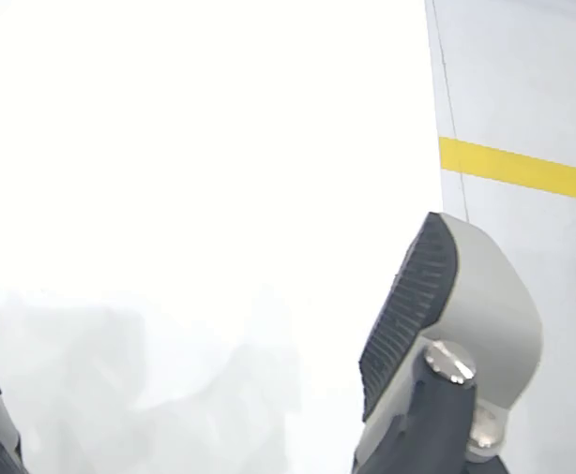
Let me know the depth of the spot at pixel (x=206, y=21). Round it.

27 centimeters or so.

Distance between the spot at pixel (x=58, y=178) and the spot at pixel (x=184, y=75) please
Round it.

Approximately 9 centimeters.

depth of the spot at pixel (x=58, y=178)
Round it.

It's roughly 21 centimeters from the lens.

